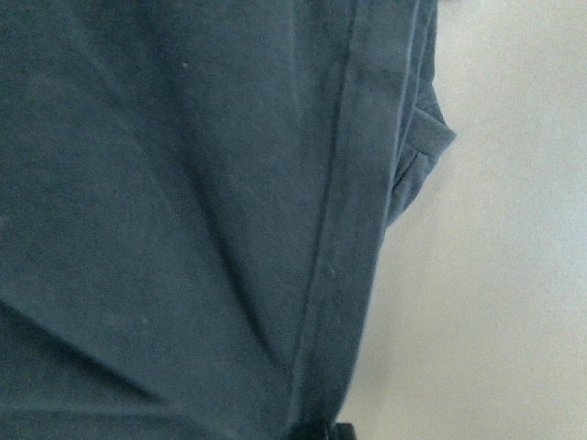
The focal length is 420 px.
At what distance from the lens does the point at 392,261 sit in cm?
20.8

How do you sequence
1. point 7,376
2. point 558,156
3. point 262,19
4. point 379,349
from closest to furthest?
point 7,376
point 262,19
point 379,349
point 558,156

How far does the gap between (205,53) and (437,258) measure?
0.15m

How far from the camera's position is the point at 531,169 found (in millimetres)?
238

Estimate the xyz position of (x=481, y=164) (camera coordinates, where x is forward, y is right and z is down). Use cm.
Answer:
(22.4, 9.9, -2.9)

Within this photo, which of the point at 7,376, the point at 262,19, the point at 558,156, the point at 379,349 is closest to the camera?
the point at 7,376

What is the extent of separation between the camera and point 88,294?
0.460ft

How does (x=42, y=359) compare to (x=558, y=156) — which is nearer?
(x=42, y=359)

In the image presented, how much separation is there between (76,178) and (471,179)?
18.5 cm

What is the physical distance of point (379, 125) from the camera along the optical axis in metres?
0.18

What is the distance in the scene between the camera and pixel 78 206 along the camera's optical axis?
14.1cm

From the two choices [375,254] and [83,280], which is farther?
[375,254]

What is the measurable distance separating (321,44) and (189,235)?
94mm

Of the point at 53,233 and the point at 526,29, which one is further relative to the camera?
the point at 526,29

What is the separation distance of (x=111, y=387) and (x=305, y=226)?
89 millimetres

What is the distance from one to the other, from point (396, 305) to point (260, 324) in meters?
0.08

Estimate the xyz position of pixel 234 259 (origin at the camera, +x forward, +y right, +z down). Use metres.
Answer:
(0.159, -0.023, 0.015)

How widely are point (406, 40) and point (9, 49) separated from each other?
150mm

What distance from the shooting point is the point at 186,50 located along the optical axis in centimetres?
15.2

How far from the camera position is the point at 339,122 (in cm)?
17.4

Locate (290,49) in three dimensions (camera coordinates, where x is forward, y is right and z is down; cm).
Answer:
(16.7, -0.2, -6.7)

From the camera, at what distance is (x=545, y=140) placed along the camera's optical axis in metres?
0.24

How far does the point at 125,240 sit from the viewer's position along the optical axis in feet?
0.48
